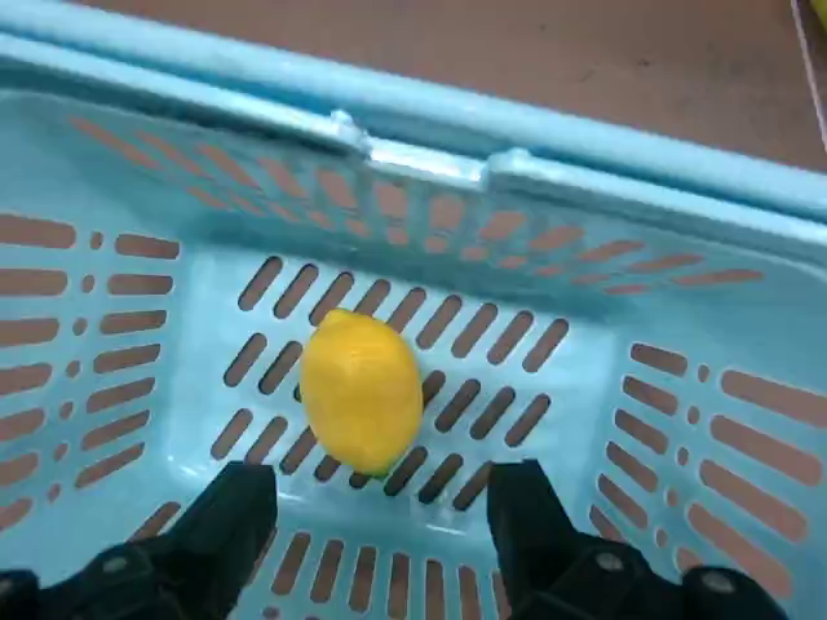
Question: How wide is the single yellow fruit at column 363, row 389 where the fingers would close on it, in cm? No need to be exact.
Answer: 7 cm

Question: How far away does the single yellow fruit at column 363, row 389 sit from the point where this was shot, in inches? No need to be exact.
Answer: 10 in

